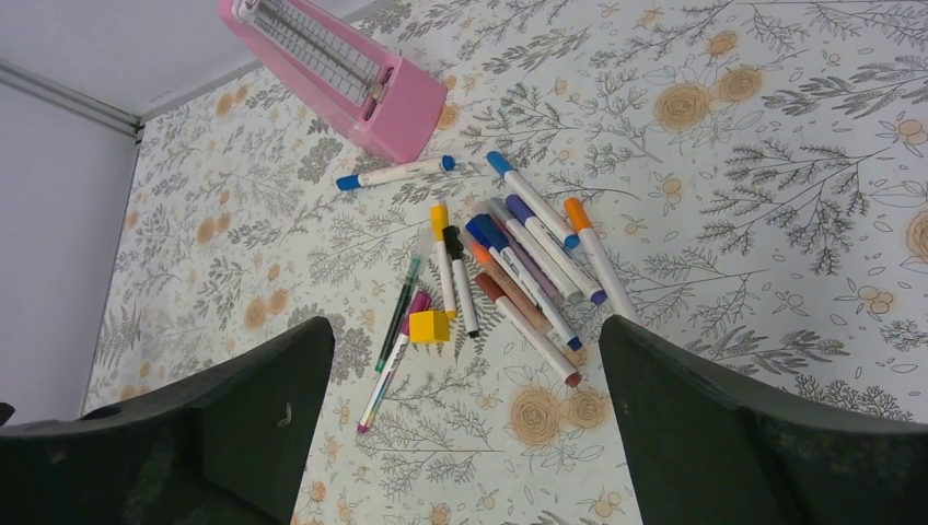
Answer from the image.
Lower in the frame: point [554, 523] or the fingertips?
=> point [554, 523]
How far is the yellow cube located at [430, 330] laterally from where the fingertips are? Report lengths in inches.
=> 1.2 in left
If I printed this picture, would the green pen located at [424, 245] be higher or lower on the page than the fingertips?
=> higher
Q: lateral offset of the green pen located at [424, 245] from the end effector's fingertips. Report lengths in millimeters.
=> 42 mm left
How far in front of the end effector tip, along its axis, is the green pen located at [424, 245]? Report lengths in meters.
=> around 0.227 m
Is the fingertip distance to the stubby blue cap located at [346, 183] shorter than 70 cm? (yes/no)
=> yes
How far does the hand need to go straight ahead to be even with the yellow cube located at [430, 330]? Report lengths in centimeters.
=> around 13.5 cm
